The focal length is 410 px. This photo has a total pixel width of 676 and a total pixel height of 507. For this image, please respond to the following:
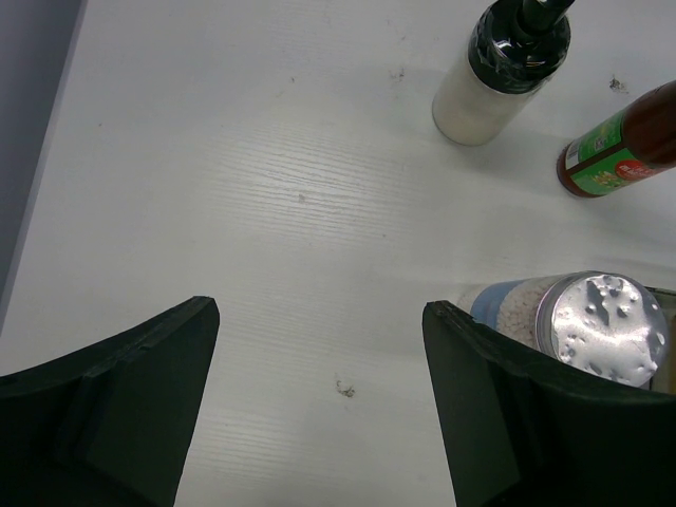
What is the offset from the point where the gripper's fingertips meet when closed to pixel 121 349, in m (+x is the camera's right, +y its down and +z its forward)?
(-0.042, 0.003, -0.057)

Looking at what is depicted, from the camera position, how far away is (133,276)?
0.34 meters

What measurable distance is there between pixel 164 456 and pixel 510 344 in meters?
0.09

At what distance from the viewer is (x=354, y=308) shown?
0.33 metres

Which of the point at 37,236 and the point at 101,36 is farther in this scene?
the point at 101,36

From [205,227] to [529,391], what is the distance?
1.010 ft

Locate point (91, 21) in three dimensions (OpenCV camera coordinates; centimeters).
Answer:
(-21.5, -21.1, 36.2)

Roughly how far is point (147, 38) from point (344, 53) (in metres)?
0.17

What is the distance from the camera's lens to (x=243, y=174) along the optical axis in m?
0.35

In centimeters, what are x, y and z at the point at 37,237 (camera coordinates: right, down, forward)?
(-24.5, -1.9, 33.7)

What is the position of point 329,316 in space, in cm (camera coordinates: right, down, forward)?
(-0.4, 4.5, 33.3)

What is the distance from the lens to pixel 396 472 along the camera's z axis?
1.047ft

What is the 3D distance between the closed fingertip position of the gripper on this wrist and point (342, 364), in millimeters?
192

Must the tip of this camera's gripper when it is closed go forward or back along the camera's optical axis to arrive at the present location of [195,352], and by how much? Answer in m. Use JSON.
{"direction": "back", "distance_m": 0.022}

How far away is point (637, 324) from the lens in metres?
0.19

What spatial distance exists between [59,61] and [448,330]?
43.0 cm

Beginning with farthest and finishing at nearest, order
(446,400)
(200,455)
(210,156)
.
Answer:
(210,156), (200,455), (446,400)

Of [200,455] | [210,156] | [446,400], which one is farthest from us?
[210,156]

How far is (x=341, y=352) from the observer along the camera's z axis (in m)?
0.33

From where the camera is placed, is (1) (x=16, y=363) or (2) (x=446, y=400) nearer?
(2) (x=446, y=400)

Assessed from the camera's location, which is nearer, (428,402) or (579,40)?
(428,402)

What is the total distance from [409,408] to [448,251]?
130 millimetres

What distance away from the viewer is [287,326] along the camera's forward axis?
0.33 meters

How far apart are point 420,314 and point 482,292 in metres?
0.05

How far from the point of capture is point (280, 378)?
0.33 metres

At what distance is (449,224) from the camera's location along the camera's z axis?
0.34m

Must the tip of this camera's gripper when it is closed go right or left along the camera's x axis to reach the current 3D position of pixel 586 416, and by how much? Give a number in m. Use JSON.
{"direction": "right", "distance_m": 0.039}
